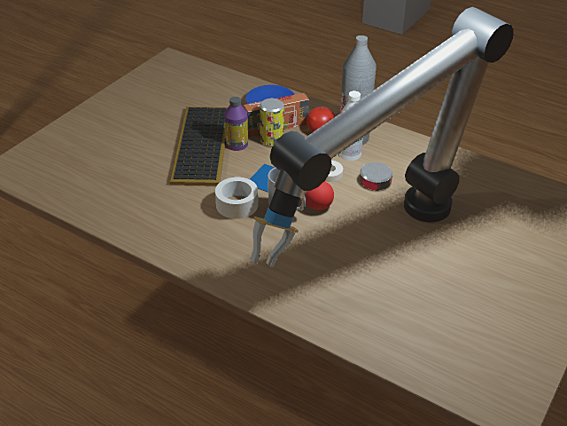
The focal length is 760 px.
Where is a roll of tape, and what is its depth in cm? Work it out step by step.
Position in the image: (236, 205)
Endpoints: (215, 198), (257, 198)
Size in the image = 257 − 215 = 42 px
True size ≈ 10.3 cm
Depth = focal length × true size ÷ size in the image = 760 × 10.3 ÷ 42 = 186.4 cm
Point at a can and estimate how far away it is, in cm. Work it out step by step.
Position in the image: (271, 121)
Endpoints: (260, 122), (283, 122)
Size in the image = 283 − 260 = 23 px
True size ≈ 6.1 cm
Depth = focal length × true size ÷ size in the image = 760 × 6.1 ÷ 23 = 201.6 cm
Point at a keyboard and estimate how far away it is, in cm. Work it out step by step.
Position in the image: (200, 147)
Endpoints: (178, 143), (224, 149)
Size in the image = √((224 − 178)² + (149 − 143)²) = 46 px
True size ≈ 13.2 cm
Depth = focal length × true size ÷ size in the image = 760 × 13.2 ÷ 46 = 218.1 cm
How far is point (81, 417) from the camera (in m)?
2.181
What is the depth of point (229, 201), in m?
1.881
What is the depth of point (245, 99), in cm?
232.2
